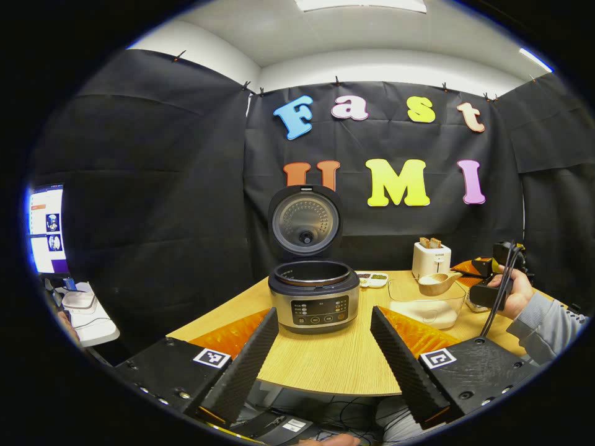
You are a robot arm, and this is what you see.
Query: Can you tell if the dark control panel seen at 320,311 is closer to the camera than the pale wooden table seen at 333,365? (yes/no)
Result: no
